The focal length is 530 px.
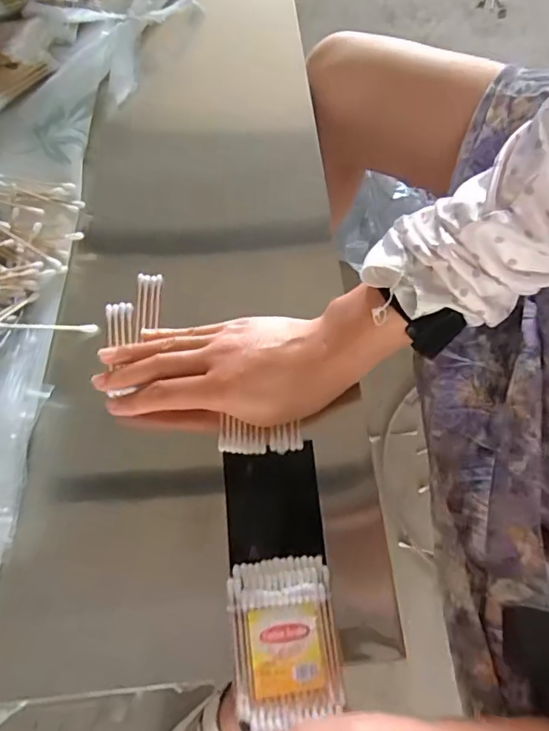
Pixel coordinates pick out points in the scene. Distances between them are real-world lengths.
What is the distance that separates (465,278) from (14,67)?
0.44 m

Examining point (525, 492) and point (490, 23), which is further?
point (490, 23)

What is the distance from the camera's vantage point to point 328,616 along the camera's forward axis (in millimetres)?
318

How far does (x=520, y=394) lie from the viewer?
1.172 feet

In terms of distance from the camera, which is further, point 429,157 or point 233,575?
point 429,157

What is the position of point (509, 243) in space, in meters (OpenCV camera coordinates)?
(0.124, -0.065, 0.277)

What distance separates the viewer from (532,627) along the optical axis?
0.28 m

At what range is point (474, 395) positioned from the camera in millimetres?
392

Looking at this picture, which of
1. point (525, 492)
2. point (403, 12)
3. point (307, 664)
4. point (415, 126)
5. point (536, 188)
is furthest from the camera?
point (403, 12)

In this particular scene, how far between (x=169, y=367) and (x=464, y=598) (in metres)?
0.22

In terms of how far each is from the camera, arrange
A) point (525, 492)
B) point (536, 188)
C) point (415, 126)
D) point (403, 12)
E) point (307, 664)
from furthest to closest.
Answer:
point (403, 12)
point (415, 126)
point (525, 492)
point (307, 664)
point (536, 188)

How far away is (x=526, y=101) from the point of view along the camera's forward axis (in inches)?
16.17

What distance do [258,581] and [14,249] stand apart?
0.985 feet

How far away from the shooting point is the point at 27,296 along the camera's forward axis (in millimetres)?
392

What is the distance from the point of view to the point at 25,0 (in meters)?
0.46

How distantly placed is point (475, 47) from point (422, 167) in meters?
1.08

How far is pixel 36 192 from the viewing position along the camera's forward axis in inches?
16.68

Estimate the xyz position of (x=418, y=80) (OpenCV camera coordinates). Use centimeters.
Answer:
(12.7, -25.2, 45.4)

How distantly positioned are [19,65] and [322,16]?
3.078 ft

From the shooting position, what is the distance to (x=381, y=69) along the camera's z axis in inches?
18.29

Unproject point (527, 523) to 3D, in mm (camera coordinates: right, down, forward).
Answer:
(155, 96, 329)

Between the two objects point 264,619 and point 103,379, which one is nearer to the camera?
point 264,619

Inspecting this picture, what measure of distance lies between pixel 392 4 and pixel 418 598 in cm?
130.3
